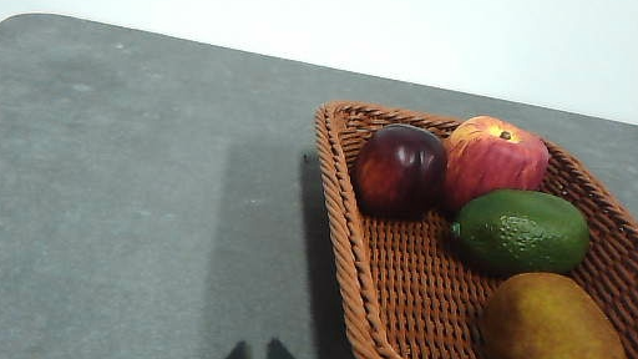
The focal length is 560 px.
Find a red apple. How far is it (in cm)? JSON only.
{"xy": [492, 158], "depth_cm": 37.2}
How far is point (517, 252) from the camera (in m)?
0.336
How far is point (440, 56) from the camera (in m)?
0.706
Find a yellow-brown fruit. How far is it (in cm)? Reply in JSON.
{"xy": [553, 337], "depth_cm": 25.2}
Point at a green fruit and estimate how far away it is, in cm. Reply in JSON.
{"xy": [518, 229], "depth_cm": 33.5}
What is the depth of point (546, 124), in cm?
68.3
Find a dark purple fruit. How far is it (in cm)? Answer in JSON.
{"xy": [398, 168], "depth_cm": 36.7}
